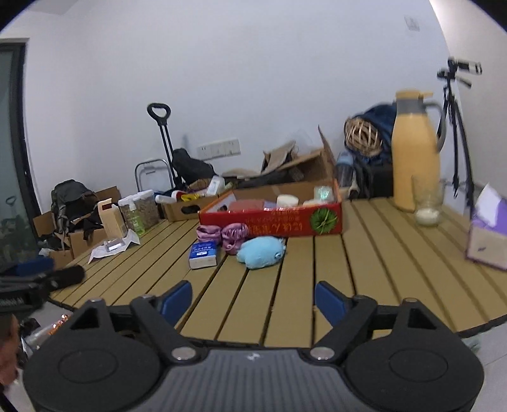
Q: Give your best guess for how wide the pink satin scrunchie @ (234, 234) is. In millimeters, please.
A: 50
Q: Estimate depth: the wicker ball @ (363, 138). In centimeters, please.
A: 93.1
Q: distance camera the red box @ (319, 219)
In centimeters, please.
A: 46.8
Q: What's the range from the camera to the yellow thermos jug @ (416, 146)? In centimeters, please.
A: 43.6
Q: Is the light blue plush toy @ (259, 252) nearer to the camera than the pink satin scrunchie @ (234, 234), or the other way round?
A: light blue plush toy
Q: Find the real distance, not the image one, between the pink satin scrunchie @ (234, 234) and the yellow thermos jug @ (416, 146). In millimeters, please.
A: 473
